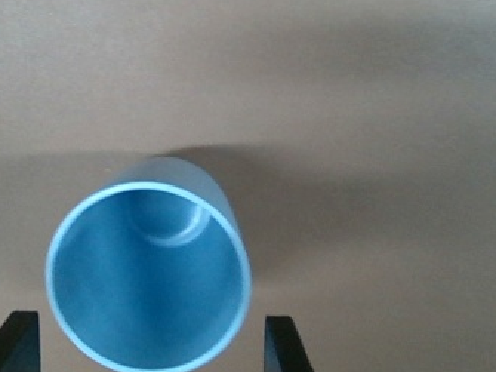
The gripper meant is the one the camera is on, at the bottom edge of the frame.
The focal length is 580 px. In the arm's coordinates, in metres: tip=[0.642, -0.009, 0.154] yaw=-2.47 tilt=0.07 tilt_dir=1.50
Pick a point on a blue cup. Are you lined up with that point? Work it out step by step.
Blue cup: at (147, 257)
Spot straight below the gripper: (182, 215)
Error right in the picture ≈ -0.018 m
Error up in the picture ≈ -0.020 m
Picture right, in the arm's axes = (cos(yaw), sin(yaw)) = (cos(-2.47), sin(-2.47)) = (-0.783, -0.622)
Picture up, in the arm's axes = (-sin(yaw), cos(yaw)) = (0.622, -0.783)
Move = error right × picture right + error up × picture up = -0.018 × (-0.783, -0.622) + (-0.020) × (0.622, -0.783) = (0.002, 0.027) m
Target = tip + move = (0.642, -0.009) + (0.002, 0.027) = (0.644, 0.018) m
Length of the move = √(0.002² + 0.027²) = 0.027 m
Lined up (within 0.02 m)? 0.027 ≥ 0.02, so no
